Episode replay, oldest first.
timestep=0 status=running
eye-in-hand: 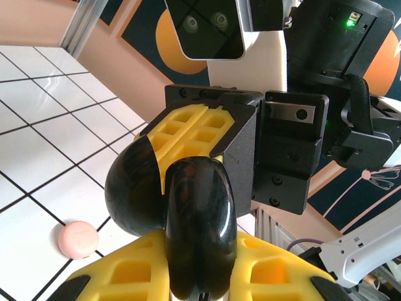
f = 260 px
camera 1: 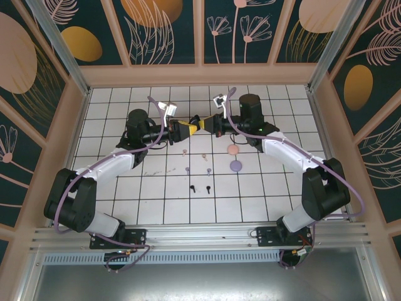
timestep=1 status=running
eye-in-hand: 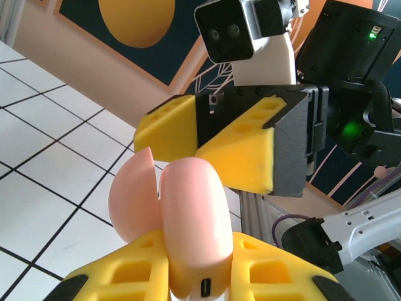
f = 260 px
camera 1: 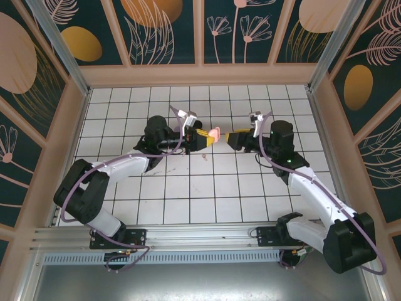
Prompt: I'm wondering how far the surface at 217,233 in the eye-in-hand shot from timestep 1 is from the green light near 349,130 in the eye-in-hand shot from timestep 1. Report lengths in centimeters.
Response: approx. 22.2cm

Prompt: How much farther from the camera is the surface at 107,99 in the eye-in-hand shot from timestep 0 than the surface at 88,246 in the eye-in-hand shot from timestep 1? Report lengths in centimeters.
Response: 31.3cm

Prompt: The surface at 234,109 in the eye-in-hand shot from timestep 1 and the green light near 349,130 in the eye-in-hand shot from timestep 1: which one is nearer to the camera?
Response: the surface at 234,109 in the eye-in-hand shot from timestep 1

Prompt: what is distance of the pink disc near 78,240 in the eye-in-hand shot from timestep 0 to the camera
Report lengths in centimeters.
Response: approx. 31.9cm

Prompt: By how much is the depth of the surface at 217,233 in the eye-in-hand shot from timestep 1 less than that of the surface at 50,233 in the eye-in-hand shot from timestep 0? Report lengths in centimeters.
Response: 24.9cm

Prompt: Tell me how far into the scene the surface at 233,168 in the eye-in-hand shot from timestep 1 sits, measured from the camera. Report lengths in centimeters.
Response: approx. 12.4cm

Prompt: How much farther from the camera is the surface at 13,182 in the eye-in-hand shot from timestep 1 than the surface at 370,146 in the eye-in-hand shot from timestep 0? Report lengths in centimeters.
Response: 11.8cm

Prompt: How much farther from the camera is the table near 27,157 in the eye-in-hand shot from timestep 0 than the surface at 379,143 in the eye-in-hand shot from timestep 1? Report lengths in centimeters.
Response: 14.2cm

